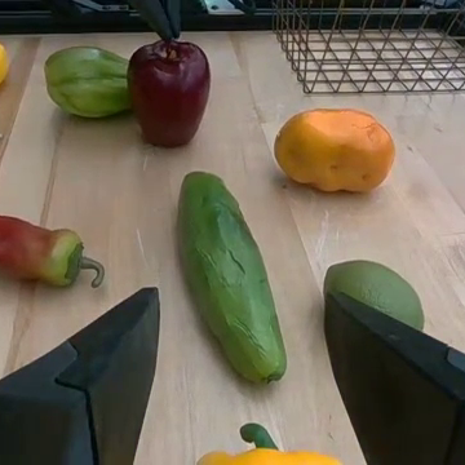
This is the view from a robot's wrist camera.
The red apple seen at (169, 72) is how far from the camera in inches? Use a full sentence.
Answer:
From where the picture was taken, the red apple seen at (169, 72) is about 12.8 inches away.
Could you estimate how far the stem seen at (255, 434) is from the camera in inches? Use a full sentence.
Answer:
The z-distance from the camera to the stem seen at (255, 434) is 7.2 inches.
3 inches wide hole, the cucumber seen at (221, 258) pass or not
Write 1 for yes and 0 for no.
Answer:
1
